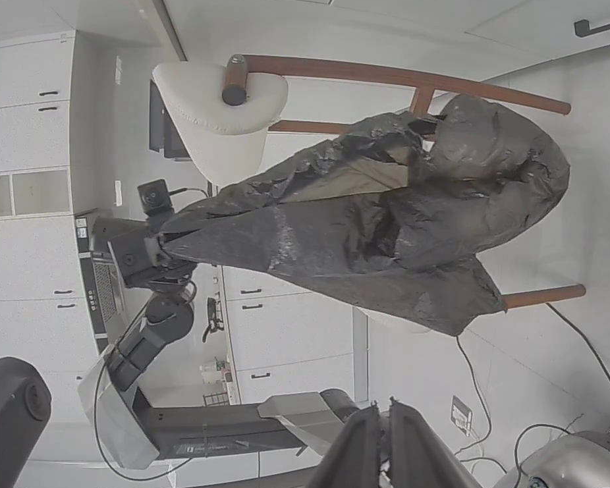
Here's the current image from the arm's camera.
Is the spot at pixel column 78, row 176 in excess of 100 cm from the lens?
yep
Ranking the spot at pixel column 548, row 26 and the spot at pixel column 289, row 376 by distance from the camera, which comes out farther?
The more distant is the spot at pixel column 289, row 376.
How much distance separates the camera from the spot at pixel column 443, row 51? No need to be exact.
It's 54 cm away.
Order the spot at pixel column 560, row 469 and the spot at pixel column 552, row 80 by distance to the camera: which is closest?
Closer: the spot at pixel column 560, row 469
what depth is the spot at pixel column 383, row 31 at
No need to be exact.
I'd say 48 cm.
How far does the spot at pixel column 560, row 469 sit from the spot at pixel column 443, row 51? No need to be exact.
I'd say 77 cm.
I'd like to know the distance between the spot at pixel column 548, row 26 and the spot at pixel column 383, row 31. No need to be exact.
Just about 26 cm.
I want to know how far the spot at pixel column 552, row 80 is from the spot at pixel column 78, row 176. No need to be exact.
My estimate is 208 cm.
